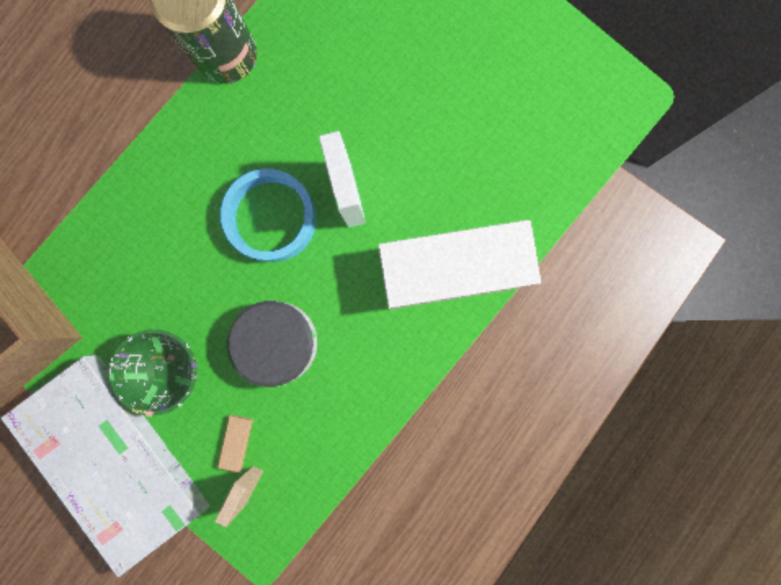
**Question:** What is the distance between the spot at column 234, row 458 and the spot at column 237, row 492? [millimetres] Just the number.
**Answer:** 67

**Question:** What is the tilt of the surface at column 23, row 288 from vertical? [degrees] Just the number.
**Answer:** 0

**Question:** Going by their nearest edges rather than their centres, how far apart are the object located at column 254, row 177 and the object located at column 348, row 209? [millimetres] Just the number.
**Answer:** 29

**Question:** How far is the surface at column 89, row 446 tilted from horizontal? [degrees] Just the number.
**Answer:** 0

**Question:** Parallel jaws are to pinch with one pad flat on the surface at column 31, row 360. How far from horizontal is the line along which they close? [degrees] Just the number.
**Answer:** 0

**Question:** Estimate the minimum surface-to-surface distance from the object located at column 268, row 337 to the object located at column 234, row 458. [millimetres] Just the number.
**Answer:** 39

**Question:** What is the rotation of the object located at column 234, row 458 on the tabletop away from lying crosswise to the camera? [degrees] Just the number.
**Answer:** 78

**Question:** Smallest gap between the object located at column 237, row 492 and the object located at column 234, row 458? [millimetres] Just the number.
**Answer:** 9

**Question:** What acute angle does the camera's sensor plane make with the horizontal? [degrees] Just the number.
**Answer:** 3

